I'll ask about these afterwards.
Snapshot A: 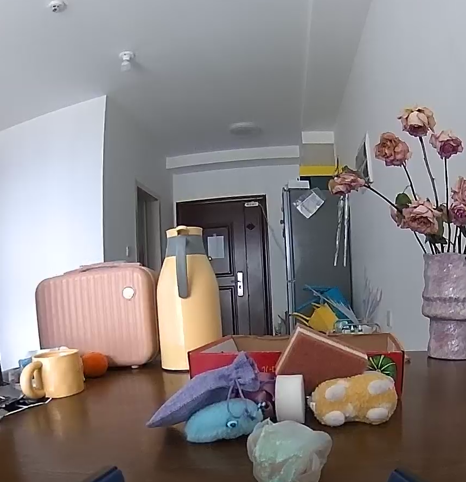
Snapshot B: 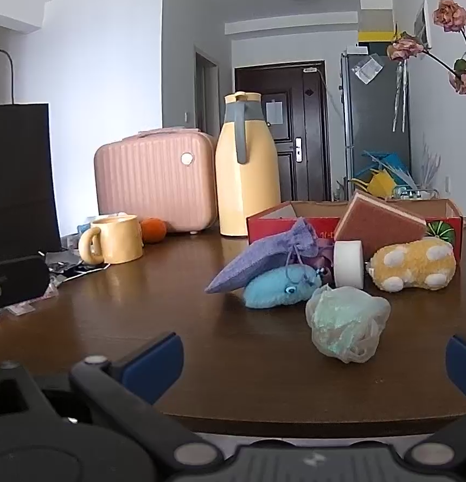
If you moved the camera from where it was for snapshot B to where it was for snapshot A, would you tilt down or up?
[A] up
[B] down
A
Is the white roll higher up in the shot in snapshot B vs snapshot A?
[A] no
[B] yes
B
